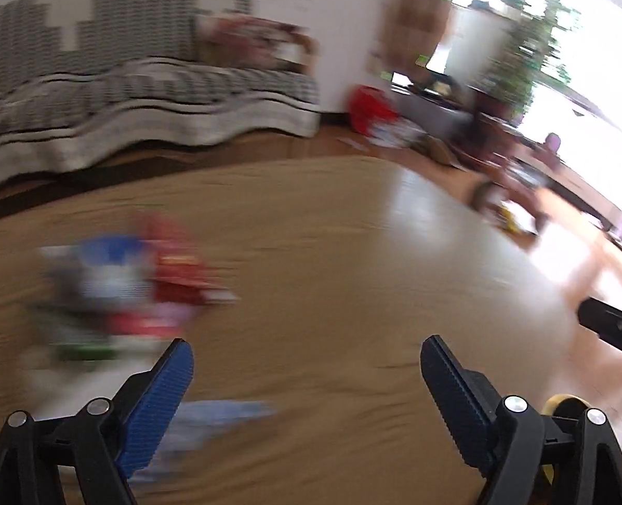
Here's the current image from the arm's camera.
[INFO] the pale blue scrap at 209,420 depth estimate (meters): 0.19
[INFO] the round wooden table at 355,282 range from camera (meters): 0.35
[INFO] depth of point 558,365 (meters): 0.29
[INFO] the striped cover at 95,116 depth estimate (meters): 0.68
